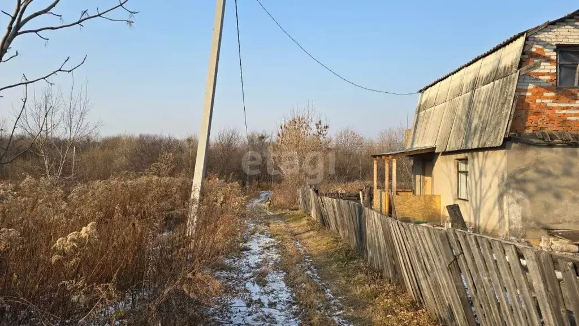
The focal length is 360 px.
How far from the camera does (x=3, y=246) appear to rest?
2.98 m

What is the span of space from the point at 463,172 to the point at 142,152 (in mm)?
27997

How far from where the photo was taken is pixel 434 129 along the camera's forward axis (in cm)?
1391

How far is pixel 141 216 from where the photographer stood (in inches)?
238

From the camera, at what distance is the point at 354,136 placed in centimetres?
4288

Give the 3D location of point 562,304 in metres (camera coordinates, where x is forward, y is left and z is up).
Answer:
(2.63, -1.98, -1.03)

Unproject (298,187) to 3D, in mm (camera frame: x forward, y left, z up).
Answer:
(20922, -538, -1387)

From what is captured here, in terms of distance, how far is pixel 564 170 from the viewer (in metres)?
9.23

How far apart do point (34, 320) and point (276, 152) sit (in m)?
20.1

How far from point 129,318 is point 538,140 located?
9932mm

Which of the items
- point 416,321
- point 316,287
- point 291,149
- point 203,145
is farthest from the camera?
point 291,149

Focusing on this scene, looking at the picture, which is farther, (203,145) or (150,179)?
(150,179)

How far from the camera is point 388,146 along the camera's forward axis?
158 feet

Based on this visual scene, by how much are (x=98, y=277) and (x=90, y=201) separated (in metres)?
2.26

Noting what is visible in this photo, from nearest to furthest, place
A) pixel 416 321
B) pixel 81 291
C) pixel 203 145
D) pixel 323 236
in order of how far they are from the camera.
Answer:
pixel 81 291 → pixel 416 321 → pixel 203 145 → pixel 323 236

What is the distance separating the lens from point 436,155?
13742 mm

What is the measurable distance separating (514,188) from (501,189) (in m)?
0.32

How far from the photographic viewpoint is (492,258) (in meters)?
3.26

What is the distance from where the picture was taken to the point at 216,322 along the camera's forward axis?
427 cm

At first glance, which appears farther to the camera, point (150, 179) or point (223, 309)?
point (150, 179)

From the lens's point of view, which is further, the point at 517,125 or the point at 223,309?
the point at 517,125

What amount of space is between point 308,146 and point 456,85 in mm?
10088

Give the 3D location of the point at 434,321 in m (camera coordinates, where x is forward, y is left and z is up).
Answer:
(4.51, -1.80, -1.96)
